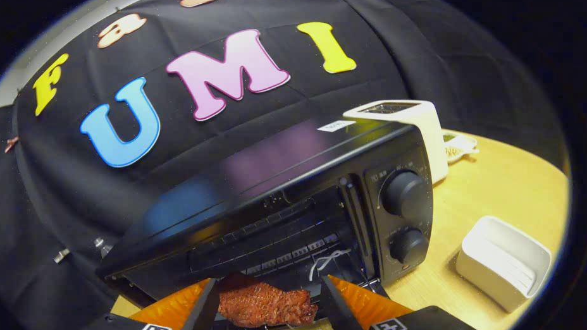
Prompt: If you stretched a string from the black toaster oven at pixel (297,189) straight to the white toaster at pixel (417,119), how long would it be? [mm]
Response: 281 millimeters.

Prompt: What is the distance between the camera and the white toaster at pixel (417,119)? [mm]
Response: 284 millimeters.

Prompt: The black toaster oven at pixel (297,189) is how far from the camera? [mm]
Response: 117 millimeters.

Prompt: Which is further into the scene, the spot at pixel (119,282) or the spot at pixel (153,114)?
Response: The spot at pixel (153,114).

Prompt: From this vantage point, how far off is the spot at pixel (231,215)? [mm]
Response: 112 millimeters.

Prompt: Which lies at the greater depth: the spot at pixel (363,162) or the spot at pixel (131,128)?
Response: The spot at pixel (131,128).

Prompt: What's the depth of the spot at pixel (162,93) in this frame? [mm]
Response: 567 millimeters.

Prompt: Looking at this photo, what's the depth of the spot at pixel (318,114)? [mm]
Response: 725 millimeters.

